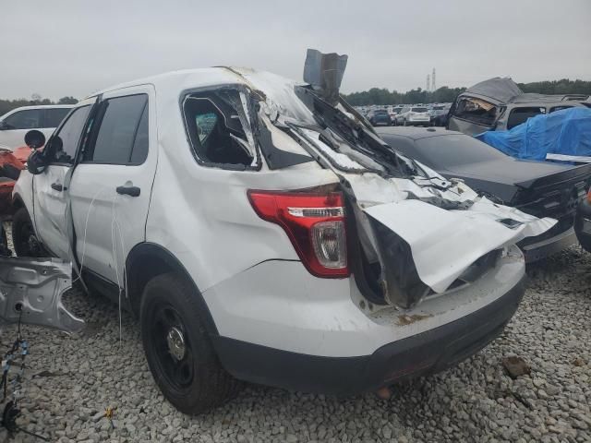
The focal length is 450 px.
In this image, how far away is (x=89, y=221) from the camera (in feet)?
9.83

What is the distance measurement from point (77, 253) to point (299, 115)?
1958mm

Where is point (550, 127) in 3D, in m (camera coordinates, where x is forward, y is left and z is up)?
(7.13, -4.03, 1.48)

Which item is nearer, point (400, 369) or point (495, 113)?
point (400, 369)

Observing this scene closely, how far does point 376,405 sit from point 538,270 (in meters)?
3.00

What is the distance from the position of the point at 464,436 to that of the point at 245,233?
1.58 m

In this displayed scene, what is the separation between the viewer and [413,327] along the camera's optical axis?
191cm

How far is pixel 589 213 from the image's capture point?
12.6 feet

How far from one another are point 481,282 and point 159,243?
5.44 ft

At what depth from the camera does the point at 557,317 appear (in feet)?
12.1

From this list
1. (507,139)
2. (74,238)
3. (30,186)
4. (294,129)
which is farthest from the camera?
(507,139)

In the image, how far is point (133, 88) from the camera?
2.86 meters

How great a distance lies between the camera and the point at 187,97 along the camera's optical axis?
2.45 m

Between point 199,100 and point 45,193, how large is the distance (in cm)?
195

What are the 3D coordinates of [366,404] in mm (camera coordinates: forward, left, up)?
(2539, -397, -1029)

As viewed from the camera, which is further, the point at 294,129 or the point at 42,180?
the point at 42,180

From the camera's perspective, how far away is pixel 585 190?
14.9 feet

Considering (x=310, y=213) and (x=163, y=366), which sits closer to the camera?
(x=310, y=213)

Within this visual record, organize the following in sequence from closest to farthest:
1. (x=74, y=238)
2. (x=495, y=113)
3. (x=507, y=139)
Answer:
(x=74, y=238) < (x=507, y=139) < (x=495, y=113)

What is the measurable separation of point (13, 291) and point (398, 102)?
59527 mm

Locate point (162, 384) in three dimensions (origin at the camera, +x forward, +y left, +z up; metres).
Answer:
(2.54, 0.75, -0.91)

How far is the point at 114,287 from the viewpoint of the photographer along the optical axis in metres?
2.93

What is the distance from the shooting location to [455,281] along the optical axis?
86.4 inches
